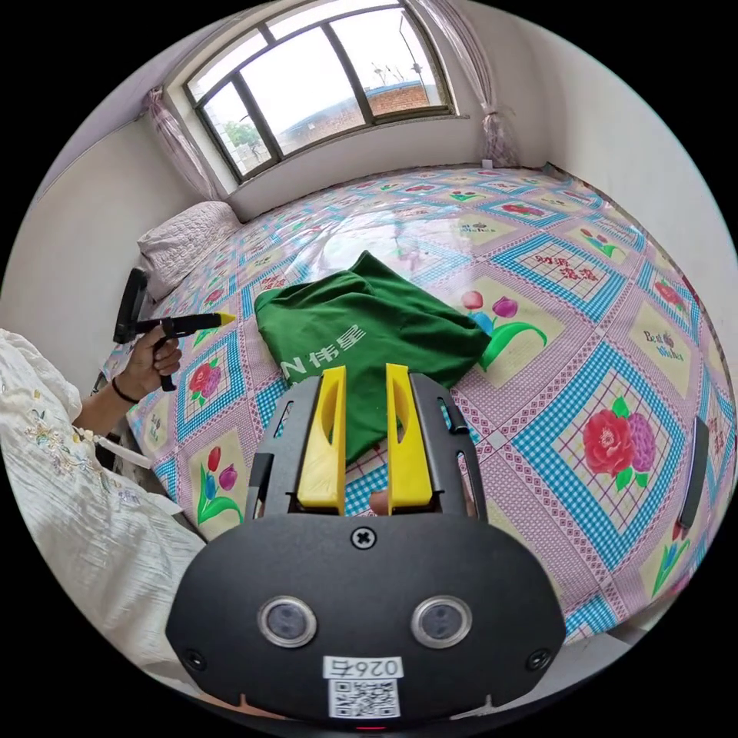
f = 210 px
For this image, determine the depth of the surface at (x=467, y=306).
34.6 centimetres
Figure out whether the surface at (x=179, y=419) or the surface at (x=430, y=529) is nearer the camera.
The surface at (x=430, y=529)
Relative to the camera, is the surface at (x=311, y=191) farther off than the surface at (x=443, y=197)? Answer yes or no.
Yes
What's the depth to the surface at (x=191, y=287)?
106.7 centimetres
